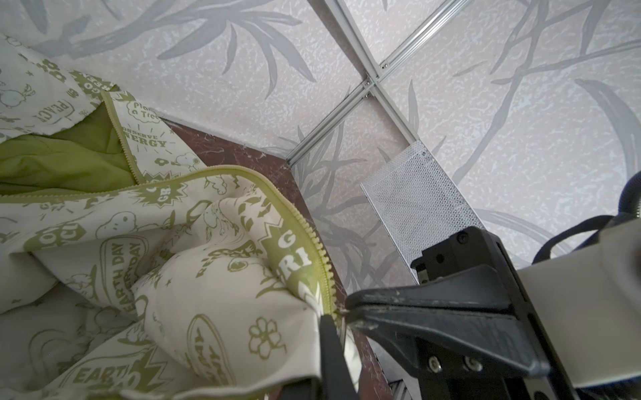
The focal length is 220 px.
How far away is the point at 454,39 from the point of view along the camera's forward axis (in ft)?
1.990

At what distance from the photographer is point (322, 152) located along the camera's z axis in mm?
802

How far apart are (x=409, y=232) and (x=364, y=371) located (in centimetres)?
33.2

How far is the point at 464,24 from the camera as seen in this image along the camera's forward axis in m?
0.597

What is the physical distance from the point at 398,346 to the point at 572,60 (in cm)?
71.9

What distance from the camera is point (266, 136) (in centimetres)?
71.1

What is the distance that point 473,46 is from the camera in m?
0.584

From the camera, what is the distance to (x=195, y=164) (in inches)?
15.53

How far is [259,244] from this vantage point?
0.406ft

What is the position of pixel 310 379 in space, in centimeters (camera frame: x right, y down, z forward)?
(-0.2, 4.7, 6.2)

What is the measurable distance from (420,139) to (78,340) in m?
0.721

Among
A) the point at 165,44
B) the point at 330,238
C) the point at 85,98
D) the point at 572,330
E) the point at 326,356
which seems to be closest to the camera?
the point at 326,356

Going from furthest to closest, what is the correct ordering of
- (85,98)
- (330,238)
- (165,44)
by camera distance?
(330,238) > (165,44) > (85,98)

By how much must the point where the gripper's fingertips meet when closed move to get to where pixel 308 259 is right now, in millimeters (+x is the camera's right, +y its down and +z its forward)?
(-5, -24, 14)

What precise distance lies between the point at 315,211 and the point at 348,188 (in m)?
0.141

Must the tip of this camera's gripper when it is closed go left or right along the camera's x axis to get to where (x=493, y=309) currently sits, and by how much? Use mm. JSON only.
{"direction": "right", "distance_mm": 87}

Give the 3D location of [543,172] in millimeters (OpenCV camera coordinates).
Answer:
(497, -56, 499)

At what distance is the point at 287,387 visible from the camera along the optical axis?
0.061 m

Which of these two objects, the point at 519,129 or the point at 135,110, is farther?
the point at 519,129

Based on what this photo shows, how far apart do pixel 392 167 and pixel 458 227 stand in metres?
0.219

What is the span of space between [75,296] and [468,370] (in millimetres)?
341

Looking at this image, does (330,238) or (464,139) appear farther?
(330,238)

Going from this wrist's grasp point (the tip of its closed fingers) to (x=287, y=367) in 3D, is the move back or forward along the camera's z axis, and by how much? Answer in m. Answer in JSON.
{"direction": "back", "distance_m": 0.028}

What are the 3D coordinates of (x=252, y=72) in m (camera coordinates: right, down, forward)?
(-0.155, -0.274, 0.519)

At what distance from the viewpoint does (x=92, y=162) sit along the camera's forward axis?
0.964 feet

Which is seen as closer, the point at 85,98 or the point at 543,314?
the point at 543,314

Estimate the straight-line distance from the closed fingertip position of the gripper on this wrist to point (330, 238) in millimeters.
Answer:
673
